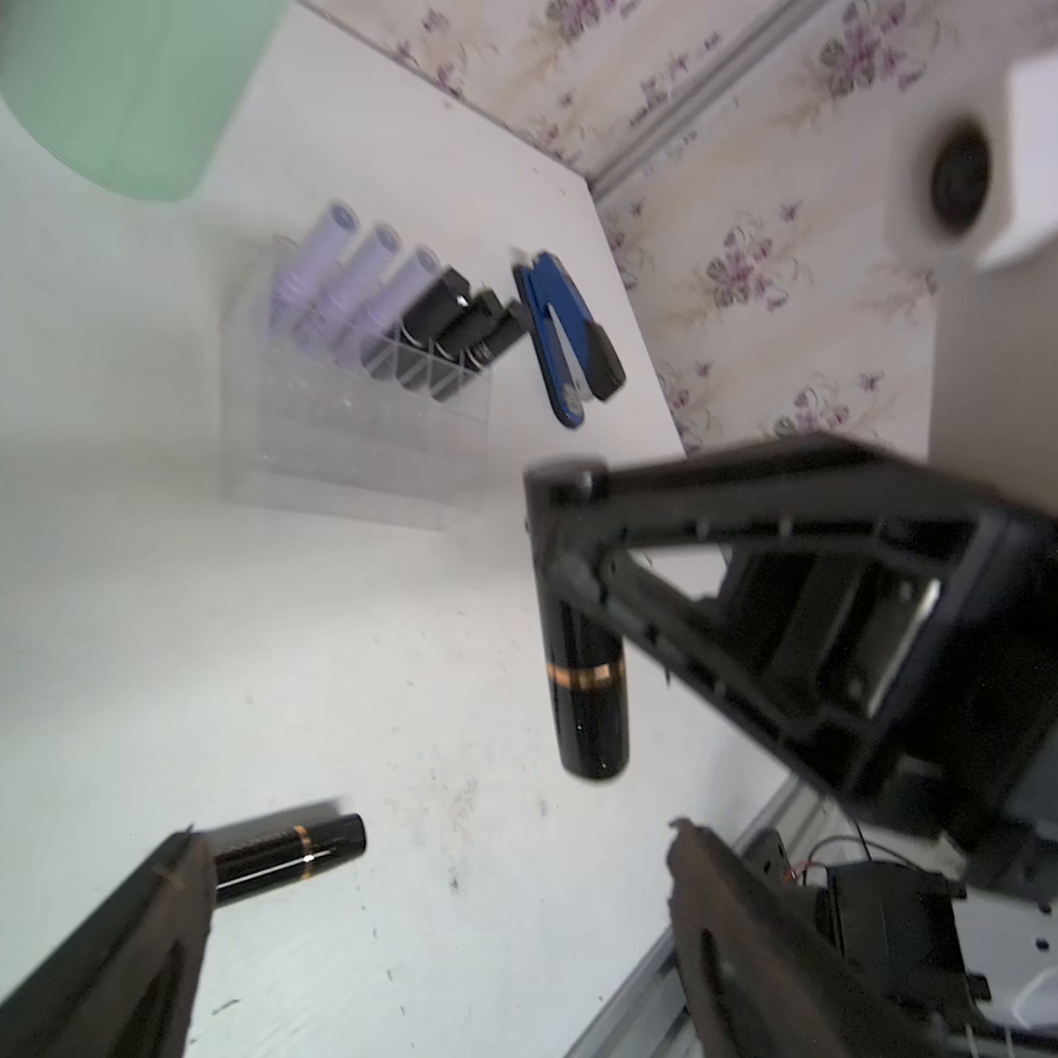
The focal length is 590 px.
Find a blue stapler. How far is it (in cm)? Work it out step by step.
Position in the image: (582, 368)
Opposite edges: (529, 263), (591, 397)
Apparent span = √((591 − 529)² + (397 − 263)²) = 148 px
True span ≈ 13.5 cm
Depth = focal length × true span ÷ apparent span = 590 × 13.5 ÷ 148 = 53.8 cm
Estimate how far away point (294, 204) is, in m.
0.396
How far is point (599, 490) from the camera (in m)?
0.140
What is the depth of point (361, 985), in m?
0.265
